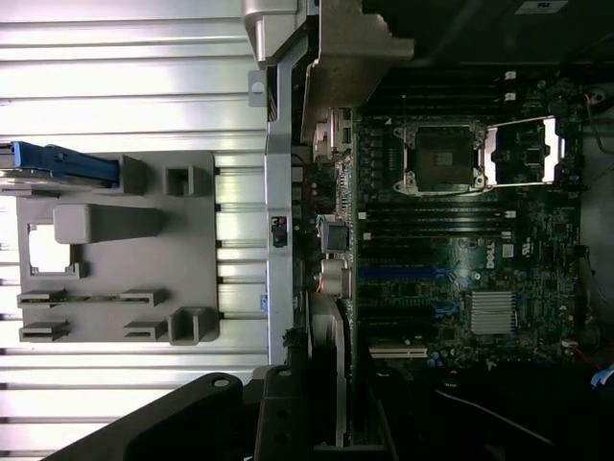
(1) Not the pixel distance, the real one: how far is the small finned heatsink @ (x=493, y=312) from the pale metal strip @ (x=341, y=384)? Reply in plain English.
Solution: Best guess: 32.5 cm.
(2) The small finned heatsink @ (x=493, y=312) vs the pale metal strip @ (x=341, y=384): is the first one nearer the camera? Write 1 for yes and 0 for no.
Solution: 0
(3) 7.4 cm — is the spot at (x=207, y=390) closer than that to the camera? Write 1 for yes and 0 for no.
Solution: 0
(4) What's the z-distance of the spot at (x=470, y=327) from the camera? Reply in plain English.
Solution: Maybe 39.2 cm.
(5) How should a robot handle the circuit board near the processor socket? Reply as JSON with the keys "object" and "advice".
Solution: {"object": "circuit board near the processor socket", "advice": "Avoid touching or pressing on the socket contacts, move slowly around the metal frame, and guard against static discharge."}
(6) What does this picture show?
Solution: A top-down view of an opened computer with its circuit board exposed on the right, next to a ribbed metallic surface holding a plastic parts fixture on the left, with dark gripper parts at the bottom.
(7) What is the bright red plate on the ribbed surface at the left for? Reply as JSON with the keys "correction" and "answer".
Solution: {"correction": "The plate on the ribbed surface is gray, not bright red.", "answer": "It has raised holders and slots, so it looks like a fixture for holding parts, though its exact purpose can't be confirmed from the photo."}
